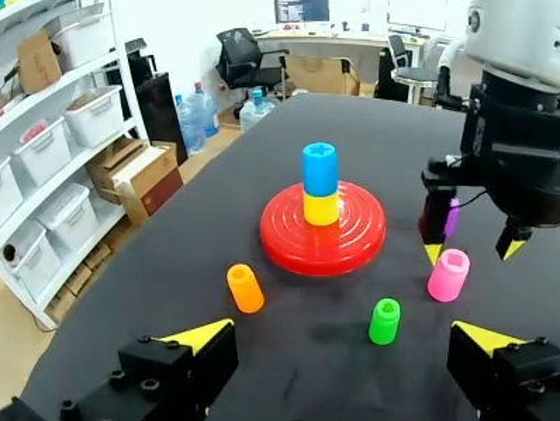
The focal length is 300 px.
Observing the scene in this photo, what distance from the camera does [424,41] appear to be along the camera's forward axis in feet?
6.828

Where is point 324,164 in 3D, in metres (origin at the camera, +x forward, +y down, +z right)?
(0.336, -0.054, 0.050)

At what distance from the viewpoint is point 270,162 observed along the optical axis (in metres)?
0.618

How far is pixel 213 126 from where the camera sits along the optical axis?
266.9 cm

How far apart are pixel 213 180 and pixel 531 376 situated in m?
0.597

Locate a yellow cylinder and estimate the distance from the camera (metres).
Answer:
[320, 207], 0.376 metres

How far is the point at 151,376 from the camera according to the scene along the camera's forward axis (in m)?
0.073

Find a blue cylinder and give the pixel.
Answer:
(320, 168)

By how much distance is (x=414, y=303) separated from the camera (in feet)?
0.989

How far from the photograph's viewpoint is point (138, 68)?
73.45 inches

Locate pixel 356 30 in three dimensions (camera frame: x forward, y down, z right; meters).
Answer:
(2.549, -1.845, 0.658)

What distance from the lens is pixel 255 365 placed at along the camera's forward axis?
11.25 inches

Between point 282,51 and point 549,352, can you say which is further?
point 282,51

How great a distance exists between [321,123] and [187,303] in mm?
565

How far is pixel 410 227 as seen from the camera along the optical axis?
1.304 feet

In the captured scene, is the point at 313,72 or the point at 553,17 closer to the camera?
the point at 553,17

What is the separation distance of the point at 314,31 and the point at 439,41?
4.041ft

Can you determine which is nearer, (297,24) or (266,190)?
(266,190)

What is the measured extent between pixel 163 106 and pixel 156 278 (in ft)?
6.750
